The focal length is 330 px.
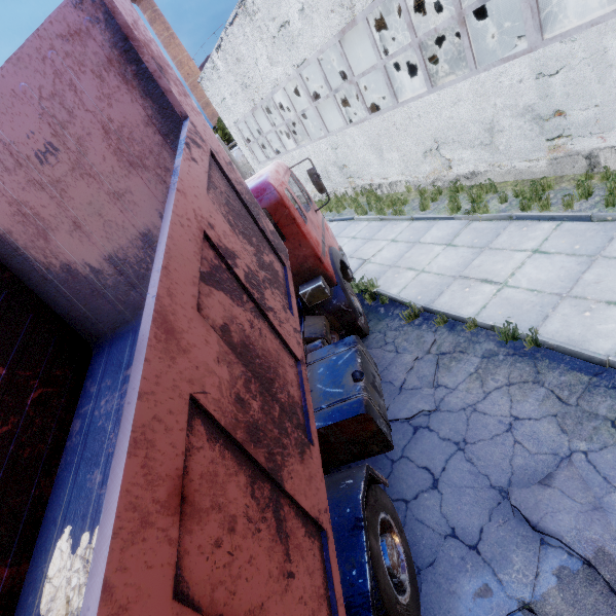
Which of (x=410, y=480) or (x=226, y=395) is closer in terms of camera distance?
(x=226, y=395)

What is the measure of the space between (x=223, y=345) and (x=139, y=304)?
2781 millimetres

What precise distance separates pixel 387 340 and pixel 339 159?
9843 mm

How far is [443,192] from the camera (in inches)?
402

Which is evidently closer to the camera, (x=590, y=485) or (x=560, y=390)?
(x=590, y=485)

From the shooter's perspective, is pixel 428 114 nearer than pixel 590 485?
No

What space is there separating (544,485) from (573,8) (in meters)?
14.5

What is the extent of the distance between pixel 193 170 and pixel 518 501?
4347 mm

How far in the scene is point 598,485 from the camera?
3273mm

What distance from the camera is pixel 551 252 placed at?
5959 millimetres

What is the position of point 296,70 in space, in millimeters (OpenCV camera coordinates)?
(-402, -8671, 12042)

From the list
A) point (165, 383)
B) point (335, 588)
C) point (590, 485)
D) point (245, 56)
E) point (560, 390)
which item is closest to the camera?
point (165, 383)

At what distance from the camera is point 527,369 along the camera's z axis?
4563mm

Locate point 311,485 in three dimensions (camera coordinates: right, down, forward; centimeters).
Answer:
(2, 109, 201)

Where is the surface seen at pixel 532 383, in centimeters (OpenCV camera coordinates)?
(304, 102, 439)

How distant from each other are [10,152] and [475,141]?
375 inches

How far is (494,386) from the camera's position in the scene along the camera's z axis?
4642mm

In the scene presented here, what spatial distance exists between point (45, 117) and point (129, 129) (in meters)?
0.78

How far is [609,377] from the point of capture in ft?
12.9

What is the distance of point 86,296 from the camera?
13.4ft

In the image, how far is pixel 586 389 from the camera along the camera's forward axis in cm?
398

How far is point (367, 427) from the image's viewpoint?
3.78m

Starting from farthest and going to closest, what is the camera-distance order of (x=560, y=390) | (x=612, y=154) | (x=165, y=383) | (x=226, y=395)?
(x=612, y=154)
(x=560, y=390)
(x=226, y=395)
(x=165, y=383)
